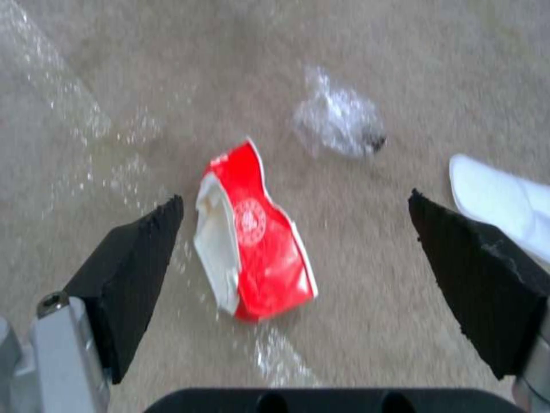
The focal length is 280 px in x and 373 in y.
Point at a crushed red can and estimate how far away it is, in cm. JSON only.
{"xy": [249, 245], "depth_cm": 28.5}
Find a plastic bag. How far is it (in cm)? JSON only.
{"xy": [341, 121], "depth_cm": 34.7}
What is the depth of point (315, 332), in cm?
31.0
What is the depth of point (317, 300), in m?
0.322
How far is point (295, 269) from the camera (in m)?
0.296
